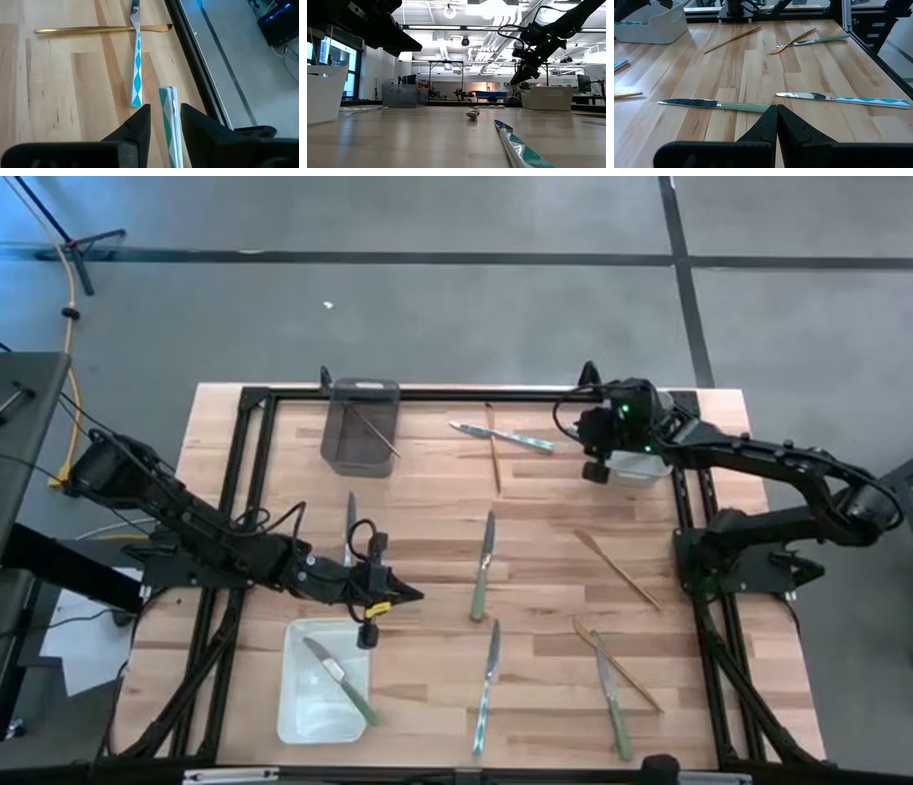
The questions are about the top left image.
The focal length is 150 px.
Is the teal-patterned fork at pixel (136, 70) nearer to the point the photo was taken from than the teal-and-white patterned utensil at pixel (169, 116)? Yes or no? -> No.
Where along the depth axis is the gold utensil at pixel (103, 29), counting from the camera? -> 22.8 centimeters.
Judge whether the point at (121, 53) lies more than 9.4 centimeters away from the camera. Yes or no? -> Yes.
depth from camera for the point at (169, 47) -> 27.0 centimeters.
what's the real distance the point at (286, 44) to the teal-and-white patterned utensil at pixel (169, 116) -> 314.0 centimeters.
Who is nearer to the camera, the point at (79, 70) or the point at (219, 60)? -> The point at (79, 70).
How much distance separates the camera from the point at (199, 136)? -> 7.3 centimeters.
